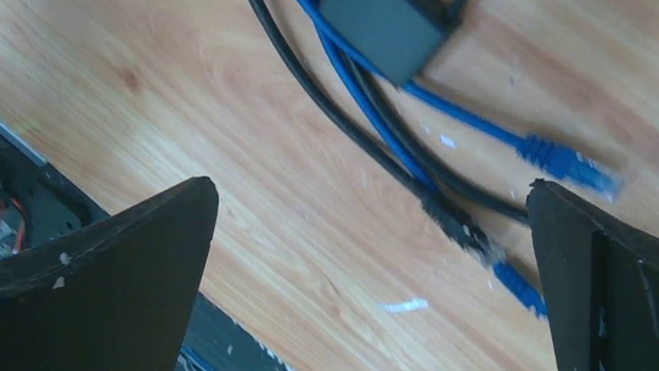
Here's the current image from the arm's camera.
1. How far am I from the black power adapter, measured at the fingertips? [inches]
3.5
